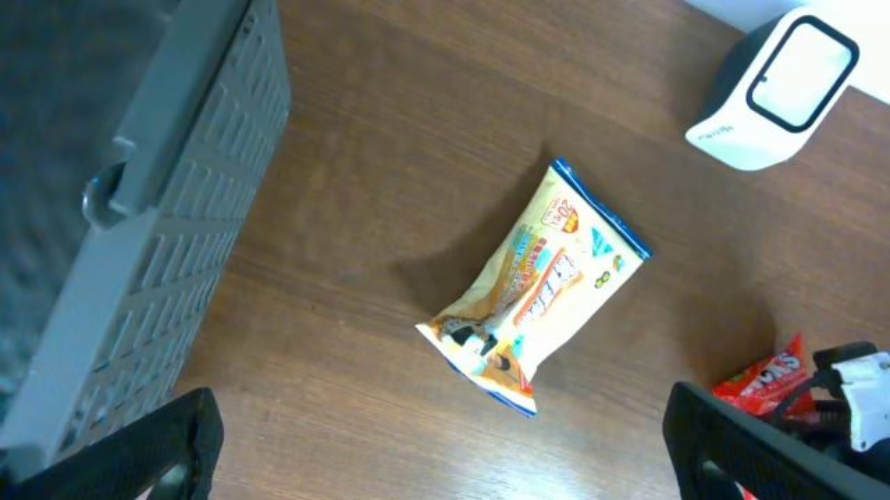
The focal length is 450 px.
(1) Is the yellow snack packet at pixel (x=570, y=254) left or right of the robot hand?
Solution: Relative to the gripper, the yellow snack packet at pixel (x=570, y=254) is on the right.
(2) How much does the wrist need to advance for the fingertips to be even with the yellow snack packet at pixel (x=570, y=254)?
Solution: Counting only the direction the gripper points, the yellow snack packet at pixel (x=570, y=254) is ahead of the jaw tips by 30.1 cm.
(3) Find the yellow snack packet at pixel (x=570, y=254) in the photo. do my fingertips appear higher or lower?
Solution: In the photo, the fingertips appear lower than the yellow snack packet at pixel (x=570, y=254).
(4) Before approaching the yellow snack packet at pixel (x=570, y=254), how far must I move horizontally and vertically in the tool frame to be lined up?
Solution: The sideways and vertical offset from the gripper's axis to the yellow snack packet at pixel (x=570, y=254) is 11.3 cm to the right and 11.3 cm down.
